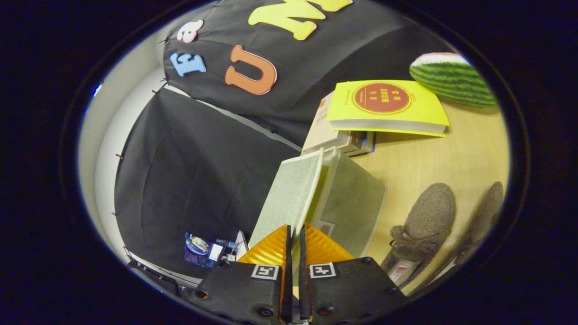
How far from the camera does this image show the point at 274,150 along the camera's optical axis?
42.33 inches

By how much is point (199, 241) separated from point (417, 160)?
4.055 ft

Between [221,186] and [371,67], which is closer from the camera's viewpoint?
[371,67]

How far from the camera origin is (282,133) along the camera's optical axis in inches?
41.30

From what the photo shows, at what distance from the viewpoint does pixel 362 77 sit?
412 mm

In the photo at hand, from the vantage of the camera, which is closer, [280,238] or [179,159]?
[280,238]

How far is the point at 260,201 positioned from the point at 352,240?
94.6 cm

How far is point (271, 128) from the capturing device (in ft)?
3.430

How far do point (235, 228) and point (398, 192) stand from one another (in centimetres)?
116.4

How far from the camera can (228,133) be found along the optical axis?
101.7 centimetres

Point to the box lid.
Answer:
(289, 194)

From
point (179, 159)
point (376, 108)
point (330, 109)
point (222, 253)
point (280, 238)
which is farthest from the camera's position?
point (179, 159)

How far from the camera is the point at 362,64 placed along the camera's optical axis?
0.354 m

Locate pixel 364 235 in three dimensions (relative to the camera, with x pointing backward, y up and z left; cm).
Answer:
(-21.1, -15.0, -13.0)

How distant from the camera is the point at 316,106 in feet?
2.209

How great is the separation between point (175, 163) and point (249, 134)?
2.262 ft

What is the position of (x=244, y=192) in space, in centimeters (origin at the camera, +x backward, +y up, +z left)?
(-103.9, -24.5, 36.4)

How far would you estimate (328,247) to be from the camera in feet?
0.288
